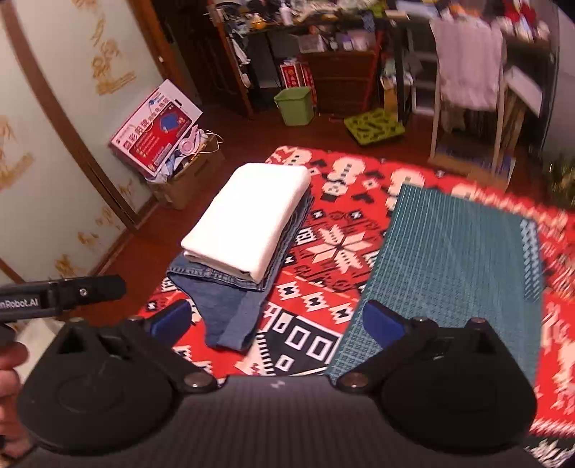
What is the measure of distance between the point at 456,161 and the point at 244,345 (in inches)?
55.25

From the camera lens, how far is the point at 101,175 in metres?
1.206

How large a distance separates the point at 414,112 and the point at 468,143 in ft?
1.404

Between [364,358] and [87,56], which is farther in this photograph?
[87,56]

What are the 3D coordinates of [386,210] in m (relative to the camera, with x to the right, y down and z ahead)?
(0.193, -0.046, 0.438)

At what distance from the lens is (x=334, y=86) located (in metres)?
1.639

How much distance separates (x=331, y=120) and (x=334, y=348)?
1772mm

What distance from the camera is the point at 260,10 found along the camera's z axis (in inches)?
57.88

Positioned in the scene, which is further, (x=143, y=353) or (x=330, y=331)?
(x=330, y=331)

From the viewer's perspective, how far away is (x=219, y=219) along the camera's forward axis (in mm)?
430

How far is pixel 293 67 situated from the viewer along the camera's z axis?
68.67 inches

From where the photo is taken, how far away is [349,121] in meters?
1.497

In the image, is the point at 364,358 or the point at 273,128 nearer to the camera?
the point at 364,358

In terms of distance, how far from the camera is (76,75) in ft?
2.906

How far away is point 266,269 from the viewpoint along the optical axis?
1.260 feet

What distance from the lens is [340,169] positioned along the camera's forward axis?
553 millimetres

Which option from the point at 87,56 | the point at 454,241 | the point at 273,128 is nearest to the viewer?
the point at 454,241

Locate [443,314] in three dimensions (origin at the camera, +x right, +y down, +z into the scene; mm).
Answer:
(220, 101, 290)

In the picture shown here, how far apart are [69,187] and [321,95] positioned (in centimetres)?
175.9

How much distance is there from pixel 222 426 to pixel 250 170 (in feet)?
1.560

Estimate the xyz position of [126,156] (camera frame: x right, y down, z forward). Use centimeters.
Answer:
(-82.1, -43.8, 124.6)

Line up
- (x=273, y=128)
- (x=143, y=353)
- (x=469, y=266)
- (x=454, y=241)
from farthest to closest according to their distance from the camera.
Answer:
(x=273, y=128) > (x=454, y=241) > (x=469, y=266) > (x=143, y=353)

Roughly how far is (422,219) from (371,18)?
147.8 cm
